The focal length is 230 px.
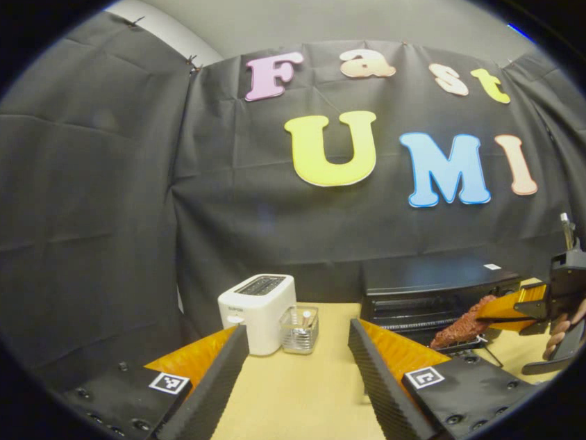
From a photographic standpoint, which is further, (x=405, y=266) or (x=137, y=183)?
(x=137, y=183)

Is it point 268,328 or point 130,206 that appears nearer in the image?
point 268,328

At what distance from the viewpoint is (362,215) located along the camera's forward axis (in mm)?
755

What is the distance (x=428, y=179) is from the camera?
695 millimetres

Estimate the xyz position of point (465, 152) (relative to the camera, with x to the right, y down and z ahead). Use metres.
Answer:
(0.693, -0.312, 0.653)

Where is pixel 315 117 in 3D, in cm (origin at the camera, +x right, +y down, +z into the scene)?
(9.3, -47.7, 81.7)

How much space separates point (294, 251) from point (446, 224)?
58.2cm

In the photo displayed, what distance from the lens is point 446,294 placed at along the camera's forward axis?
32.8cm

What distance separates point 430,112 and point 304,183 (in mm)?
662

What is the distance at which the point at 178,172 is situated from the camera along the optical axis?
2.798 ft

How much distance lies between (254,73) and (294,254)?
1.047m

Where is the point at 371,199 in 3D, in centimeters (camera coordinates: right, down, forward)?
(27.7, -8.5, 75.0)

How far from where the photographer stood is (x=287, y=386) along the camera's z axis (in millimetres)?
335

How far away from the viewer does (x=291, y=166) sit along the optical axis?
0.818 m

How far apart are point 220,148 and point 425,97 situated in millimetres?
945

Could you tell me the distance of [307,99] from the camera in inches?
32.95

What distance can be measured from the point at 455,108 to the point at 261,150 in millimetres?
906

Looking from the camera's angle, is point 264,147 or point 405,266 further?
point 264,147

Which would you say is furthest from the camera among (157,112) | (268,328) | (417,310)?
(157,112)

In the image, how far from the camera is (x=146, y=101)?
2.195ft

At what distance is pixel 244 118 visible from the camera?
88.1 cm

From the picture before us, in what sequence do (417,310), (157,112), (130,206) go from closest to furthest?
(417,310) < (130,206) < (157,112)

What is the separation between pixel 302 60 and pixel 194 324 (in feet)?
5.202
